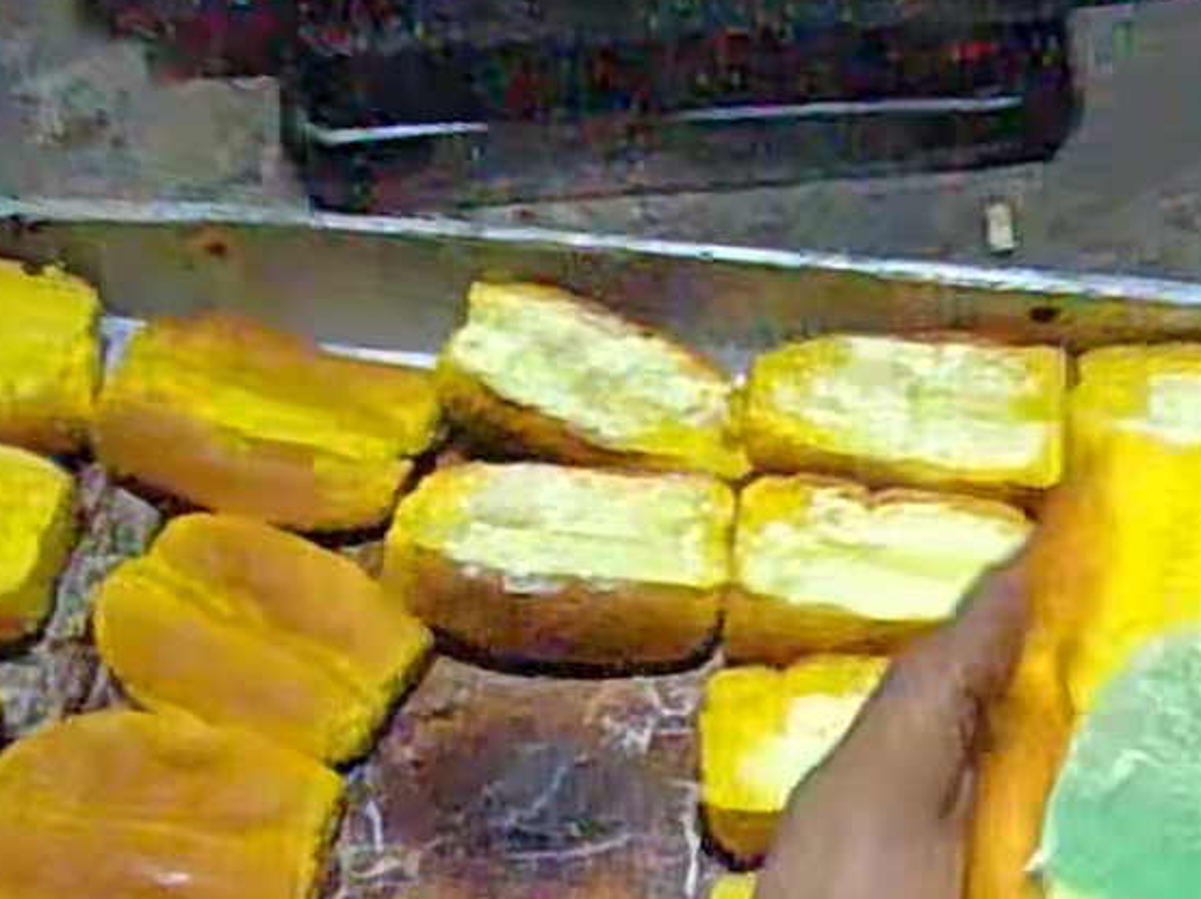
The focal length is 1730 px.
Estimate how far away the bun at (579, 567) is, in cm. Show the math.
Opposite edges: (381, 552), (727, 583)
Physical size ≈ 12.3 cm
Size in the image = √((727 − 381)² + (583 − 552)²) = 347 px
Depth = focal length × physical size ÷ size in the image = 1730 × 12.3 ÷ 347 = 61.3 cm
